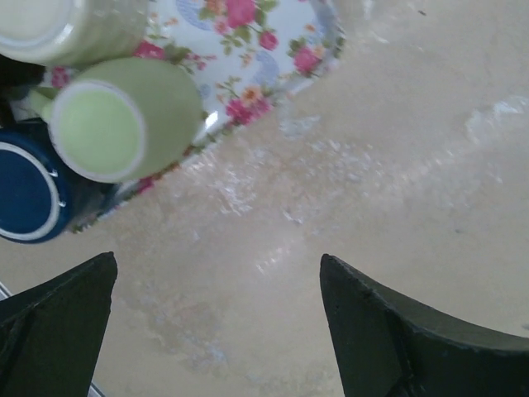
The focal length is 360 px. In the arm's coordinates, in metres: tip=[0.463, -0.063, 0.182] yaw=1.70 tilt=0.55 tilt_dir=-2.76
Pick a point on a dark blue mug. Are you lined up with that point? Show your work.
Dark blue mug: at (30, 198)
Spot straight below the gripper: (254, 171)
Error right in the picture ≈ -0.143 m
Error up in the picture ≈ -0.004 m
Picture right, in the arm's axes = (cos(yaw), sin(yaw)) = (cos(1.70), sin(1.70)) = (-0.129, 0.992)
Picture up, in the arm's axes = (-sin(yaw), cos(yaw)) = (-0.992, -0.129)
Move = error right × picture right + error up × picture up = -0.143 × (-0.129, 0.992) + (-0.004) × (-0.992, -0.129) = (0.022, -0.141) m
Target = tip + move = (0.463, -0.063) + (0.022, -0.141) = (0.485, -0.204) m
Distance to move = √(0.022² + (-0.141)²) = 0.143 m
Lined up (within 0.02 m)? 0.143 ≥ 0.02, so no
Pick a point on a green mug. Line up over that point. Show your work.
Green mug: at (122, 117)
Spot straight below the gripper: (254, 171)
Error right in the picture ≈ -0.063 m
Error up in the picture ≈ 0.052 m
Picture right, in the arm's axes = (cos(yaw), sin(yaw)) = (cos(1.70), sin(1.70)) = (-0.129, 0.992)
Picture up, in the arm's axes = (-sin(yaw), cos(yaw)) = (-0.992, -0.129)
Move = error right × picture right + error up × picture up = -0.063 × (-0.129, 0.992) + 0.052 × (-0.992, -0.129) = (-0.043, -0.069) m
Target = tip + move = (0.463, -0.063) + (-0.043, -0.069) = (0.420, -0.132) m
Distance to move = √((-0.043)² + (-0.069)²) = 0.081 m
Lined up before the move (within 0.02 m)? 0.081 ≥ 0.02, so no
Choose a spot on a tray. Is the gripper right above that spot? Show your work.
Tray: at (254, 47)
Spot straight below the gripper: (254, 171)
Error right in the picture ≈ -0.003 m
Error up in the picture ≈ 0.097 m
Picture right, in the arm's axes = (cos(yaw), sin(yaw)) = (cos(1.70), sin(1.70)) = (-0.129, 0.992)
Picture up, in the arm's axes = (-sin(yaw), cos(yaw)) = (-0.992, -0.129)
Move = error right × picture right + error up × picture up = -0.003 × (-0.129, 0.992) + 0.097 × (-0.992, -0.129) = (-0.096, -0.015) m
Target = tip + move = (0.463, -0.063) + (-0.096, -0.015) = (0.367, -0.078) m
Distance to move = √((-0.096)² + (-0.015)²) = 0.097 m
Lined up (within 0.02 m)? 0.097 ≥ 0.02, so no
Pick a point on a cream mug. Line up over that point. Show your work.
Cream mug: at (77, 33)
Spot straight below the gripper: (254, 171)
Error right in the picture ≈ -0.094 m
Error up in the picture ≈ 0.097 m
Picture right, in the arm's axes = (cos(yaw), sin(yaw)) = (cos(1.70), sin(1.70)) = (-0.129, 0.992)
Picture up, in the arm's axes = (-sin(yaw), cos(yaw)) = (-0.992, -0.129)
Move = error right × picture right + error up × picture up = -0.094 × (-0.129, 0.992) + 0.097 × (-0.992, -0.129) = (-0.084, -0.106) m
Target = tip + move = (0.463, -0.063) + (-0.084, -0.106) = (0.379, -0.169) m
Distance to move = √((-0.084)² + (-0.106)²) = 0.135 m
Lined up before the move (within 0.02 m)? 0.135 ≥ 0.02, so no
